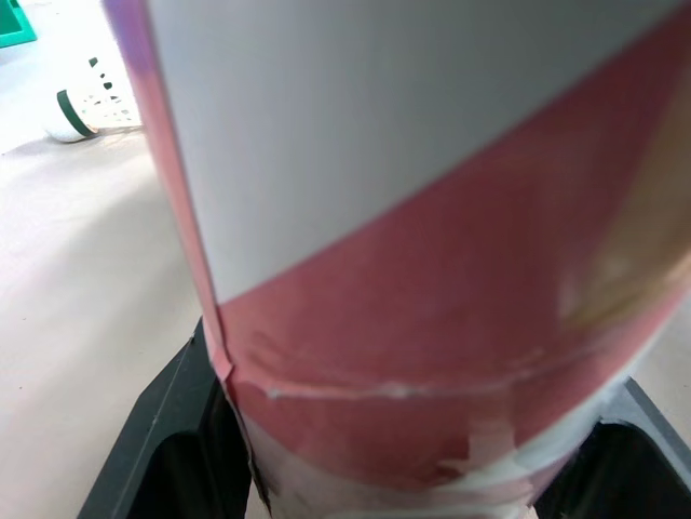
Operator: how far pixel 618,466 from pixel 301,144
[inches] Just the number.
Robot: 2.5
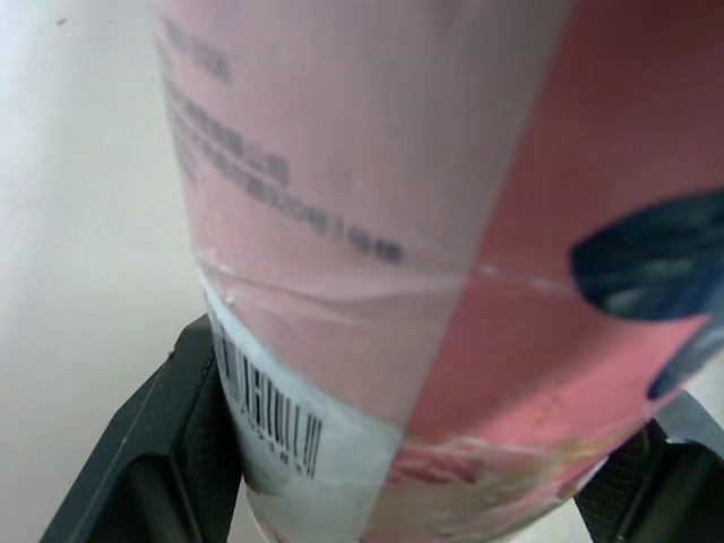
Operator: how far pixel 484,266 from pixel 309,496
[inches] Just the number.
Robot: 1.6
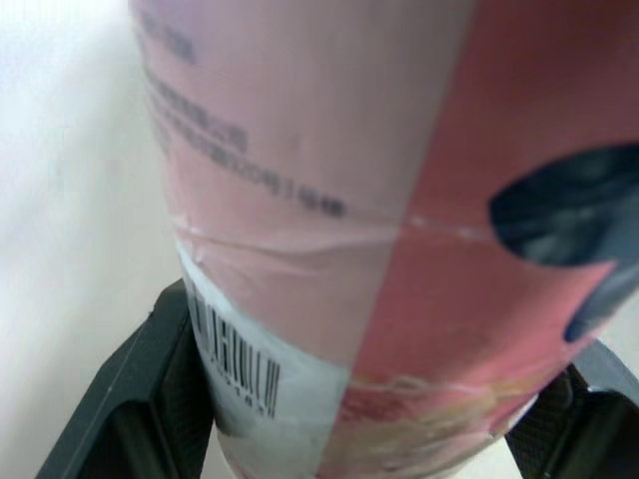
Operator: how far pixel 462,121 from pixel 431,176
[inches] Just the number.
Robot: 0.3
